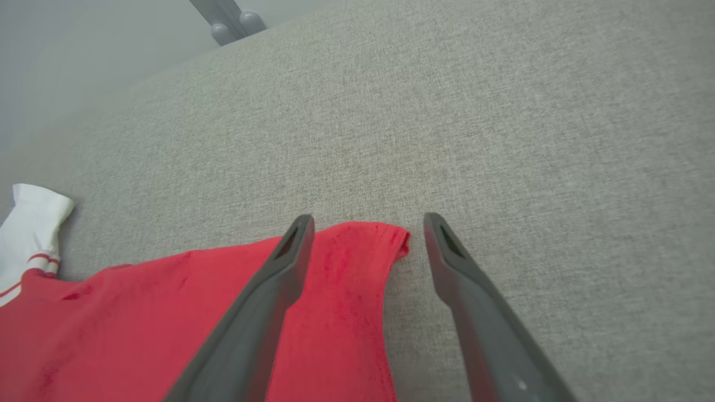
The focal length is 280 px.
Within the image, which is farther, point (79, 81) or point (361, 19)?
point (79, 81)

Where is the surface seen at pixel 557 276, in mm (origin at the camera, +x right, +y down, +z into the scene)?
(86, 33, 117)

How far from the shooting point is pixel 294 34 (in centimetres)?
23.7

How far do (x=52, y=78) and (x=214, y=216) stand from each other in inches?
31.03

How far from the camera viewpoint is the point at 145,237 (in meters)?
0.188

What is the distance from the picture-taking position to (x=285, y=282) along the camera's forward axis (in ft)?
0.261

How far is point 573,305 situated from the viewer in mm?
112

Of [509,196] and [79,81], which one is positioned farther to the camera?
[79,81]

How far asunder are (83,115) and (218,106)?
0.212m

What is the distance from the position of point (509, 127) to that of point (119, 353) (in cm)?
25.4

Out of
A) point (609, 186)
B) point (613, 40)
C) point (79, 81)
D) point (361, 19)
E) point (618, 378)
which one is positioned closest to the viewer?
point (618, 378)

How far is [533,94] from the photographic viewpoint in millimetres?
151

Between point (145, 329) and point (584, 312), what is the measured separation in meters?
0.222

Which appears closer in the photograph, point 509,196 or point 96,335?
point 509,196

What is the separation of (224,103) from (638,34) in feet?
0.917

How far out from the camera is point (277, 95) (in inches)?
8.14

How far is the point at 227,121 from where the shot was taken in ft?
0.689

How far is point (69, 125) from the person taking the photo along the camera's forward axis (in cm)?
29.9

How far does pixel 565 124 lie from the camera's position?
0.458 feet

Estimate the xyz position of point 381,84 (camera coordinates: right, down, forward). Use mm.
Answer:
(16, -77, 182)

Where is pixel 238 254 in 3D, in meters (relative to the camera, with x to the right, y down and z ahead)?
(-0.069, 0.031, 0.159)

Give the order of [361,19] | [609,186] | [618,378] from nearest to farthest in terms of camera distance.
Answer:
[618,378] → [609,186] → [361,19]

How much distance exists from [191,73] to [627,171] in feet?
1.106
